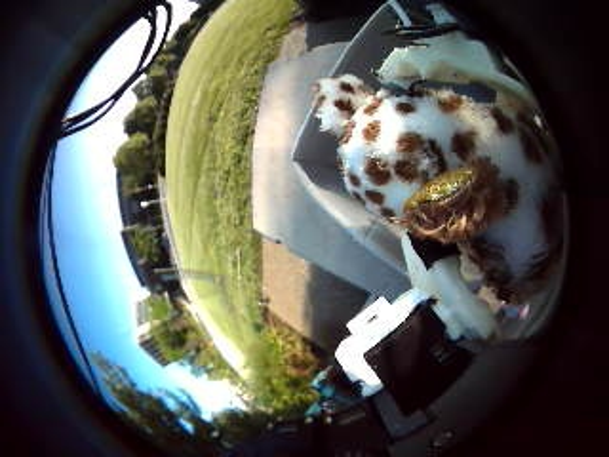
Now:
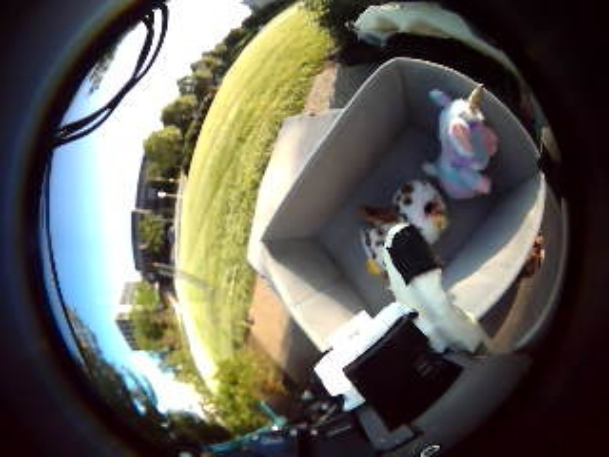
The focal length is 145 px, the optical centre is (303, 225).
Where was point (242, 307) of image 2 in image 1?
[254, 288]
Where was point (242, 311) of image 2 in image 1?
[255, 292]
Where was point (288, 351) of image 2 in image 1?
[311, 320]
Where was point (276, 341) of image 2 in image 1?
[296, 313]
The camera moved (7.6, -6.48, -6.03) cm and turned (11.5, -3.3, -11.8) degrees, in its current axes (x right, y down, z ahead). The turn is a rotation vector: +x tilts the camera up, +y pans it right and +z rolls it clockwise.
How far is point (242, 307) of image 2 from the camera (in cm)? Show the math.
In image 1: (254, 288)
Lens distortion: too large to triangulate
Estimated depth ≈ 173.7 cm
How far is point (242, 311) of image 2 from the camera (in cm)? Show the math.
In image 1: (255, 292)
Lens distortion: too large to triangulate
Estimated depth ≈ 174.9 cm
